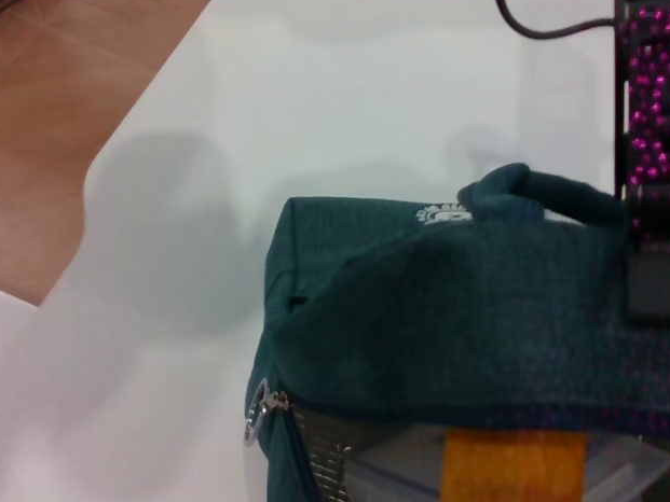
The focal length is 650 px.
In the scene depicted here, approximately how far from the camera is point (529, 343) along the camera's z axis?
0.546 feet

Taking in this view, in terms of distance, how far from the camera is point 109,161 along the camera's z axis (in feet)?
1.38

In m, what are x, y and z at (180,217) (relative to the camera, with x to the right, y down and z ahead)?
(-0.097, -0.021, 0.415)

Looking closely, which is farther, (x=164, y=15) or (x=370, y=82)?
(x=164, y=15)

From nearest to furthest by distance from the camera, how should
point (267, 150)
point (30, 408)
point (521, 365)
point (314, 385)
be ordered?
point (521, 365)
point (314, 385)
point (30, 408)
point (267, 150)

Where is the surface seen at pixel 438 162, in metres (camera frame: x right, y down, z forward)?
(0.075, -0.065, 0.473)

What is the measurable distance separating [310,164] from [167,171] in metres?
0.10

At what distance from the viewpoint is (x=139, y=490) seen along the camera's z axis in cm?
34.6

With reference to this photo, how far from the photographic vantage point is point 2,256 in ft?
4.10

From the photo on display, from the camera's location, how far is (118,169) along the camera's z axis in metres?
0.42

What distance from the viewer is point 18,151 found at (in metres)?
1.35

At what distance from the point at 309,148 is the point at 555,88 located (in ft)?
0.69

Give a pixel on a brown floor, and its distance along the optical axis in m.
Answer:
(69,92), 1.422 m

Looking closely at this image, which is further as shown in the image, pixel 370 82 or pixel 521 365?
pixel 370 82

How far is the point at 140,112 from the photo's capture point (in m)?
0.44

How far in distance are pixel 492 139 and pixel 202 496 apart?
0.32 meters

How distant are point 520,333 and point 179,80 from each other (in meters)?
0.36

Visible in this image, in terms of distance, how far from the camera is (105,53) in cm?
147.7
